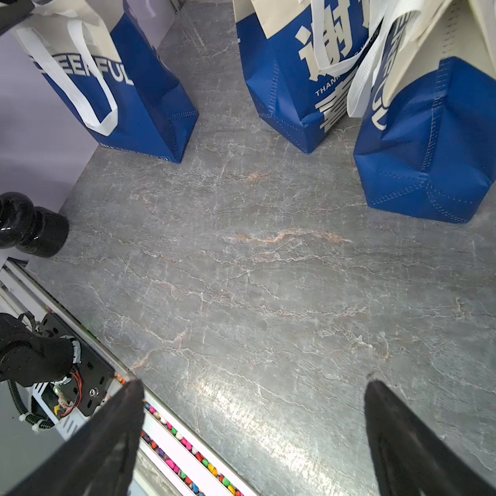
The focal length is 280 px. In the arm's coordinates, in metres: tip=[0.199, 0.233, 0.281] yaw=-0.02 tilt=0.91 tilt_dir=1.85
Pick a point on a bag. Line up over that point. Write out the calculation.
Bag: at (118, 88)
Where the gripper would land: (332, 375)
Gap right in the image ≈ -0.250 m
Gap up in the image ≈ 0.353 m
Image right, in the arm's axes = (cos(yaw), sin(yaw)) = (cos(-0.02), sin(-0.02)) = (1.000, -0.020)
Image up, in the arm's axes = (-sin(yaw), cos(yaw)) = (0.020, 1.000)
Move = gap right * image right + gap up * image up = -0.250 * (1.000, -0.020) + 0.353 * (0.020, 1.000) = (-0.243, 0.358) m
Goal = tip + move = (0.199, 0.233) + (-0.243, 0.358) = (-0.044, 0.591) m
Length of the move = sqrt((-0.243)^2 + 0.358^2) = 0.433 m
Lined up before moving (within 0.02 m)? 0.433 >= 0.02, so no
